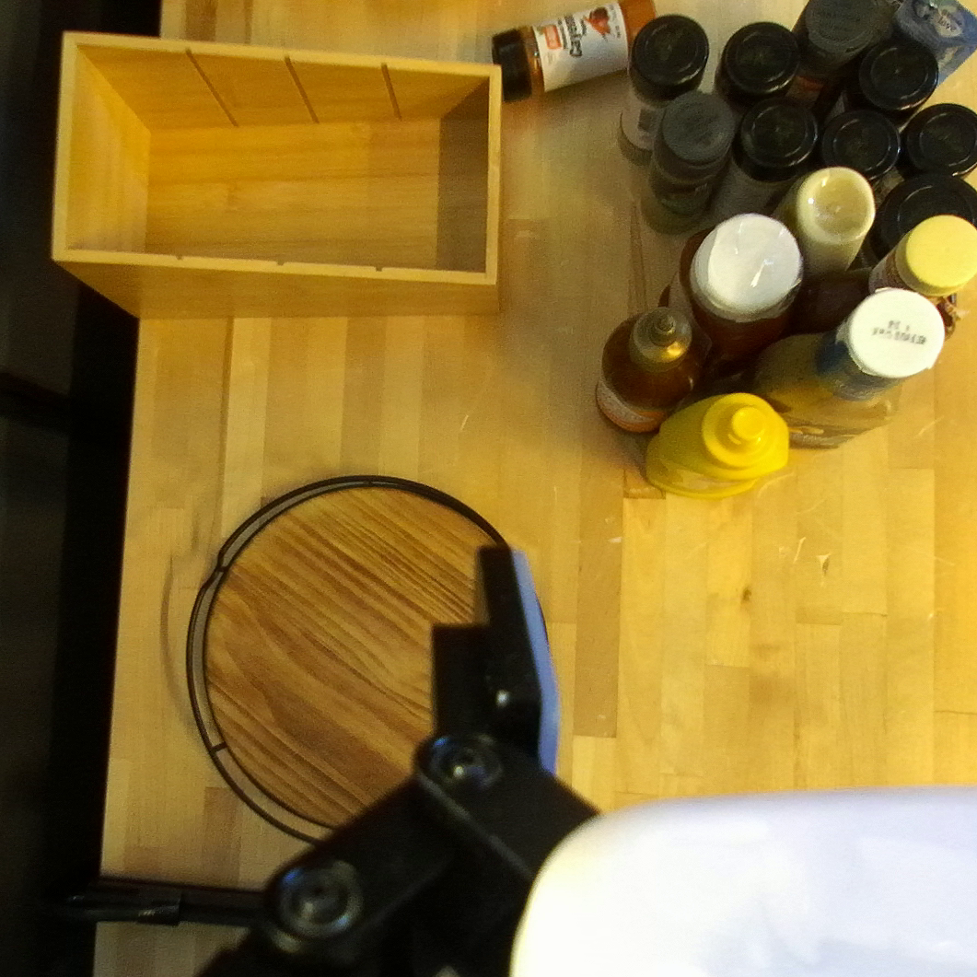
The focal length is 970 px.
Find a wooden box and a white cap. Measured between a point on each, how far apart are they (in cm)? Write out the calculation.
Wooden box: at (277, 181), depth ≈ 70.1 cm
White cap: at (750, 258), depth ≈ 51.1 cm
Gap across the image ≈ 29.3 cm
Depth gap = 70.1 − 51.1 = 19.0 cm
Total distance = √(gap across the image² + depth gap²) = √(29.3² + 19.0²) = 34.9 cm
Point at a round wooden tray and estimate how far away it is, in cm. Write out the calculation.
Position in the image: (344, 572)
Edges: (255, 809), (388, 478)
Size in the image = √((388 − 255)² + (809 − 478)²) = 357 px
Actual size ≈ 24.1 cm
Depth = focal length × actual size ÷ size in the image = 970 × 24.1 ÷ 357 = 65.5 cm
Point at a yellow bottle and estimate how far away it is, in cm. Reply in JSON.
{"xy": [719, 444], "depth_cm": 51.7}
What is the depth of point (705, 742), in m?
0.635
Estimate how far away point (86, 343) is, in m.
0.958
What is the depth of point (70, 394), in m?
0.922
